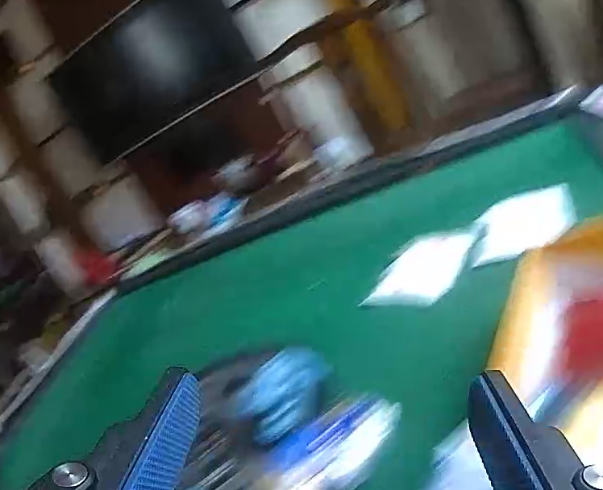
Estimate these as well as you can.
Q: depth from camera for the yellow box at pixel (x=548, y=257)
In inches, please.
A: 11.2 in.
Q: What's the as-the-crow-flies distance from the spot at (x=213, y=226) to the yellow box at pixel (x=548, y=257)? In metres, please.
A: 2.251 m.
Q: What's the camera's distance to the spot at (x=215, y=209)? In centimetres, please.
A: 263.2 cm.
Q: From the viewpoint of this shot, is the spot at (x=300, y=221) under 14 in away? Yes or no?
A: No.
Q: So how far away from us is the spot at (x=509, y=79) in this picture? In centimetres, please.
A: 206.6 cm.
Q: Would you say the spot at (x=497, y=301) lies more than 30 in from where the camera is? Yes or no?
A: No.
